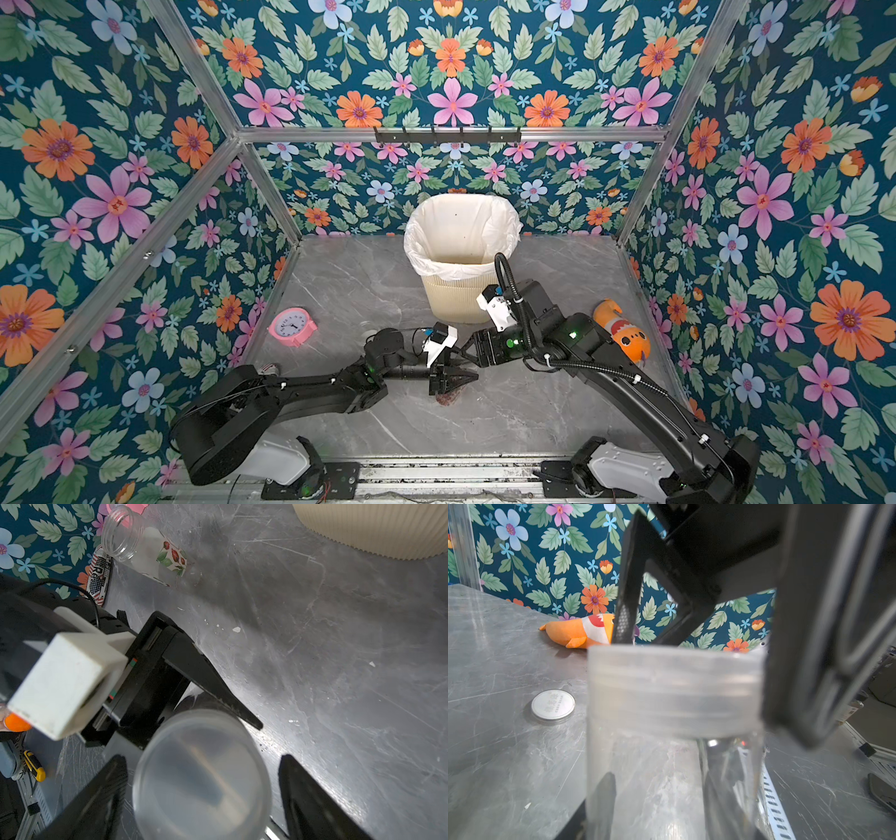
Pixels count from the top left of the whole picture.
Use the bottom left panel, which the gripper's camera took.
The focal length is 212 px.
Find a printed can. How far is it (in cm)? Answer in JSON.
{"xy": [100, 575], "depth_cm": 52.7}
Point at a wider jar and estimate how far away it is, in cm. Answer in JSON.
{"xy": [126, 540], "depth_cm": 27.7}
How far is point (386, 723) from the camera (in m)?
0.236
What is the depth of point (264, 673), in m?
0.314
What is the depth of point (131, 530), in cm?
27.5
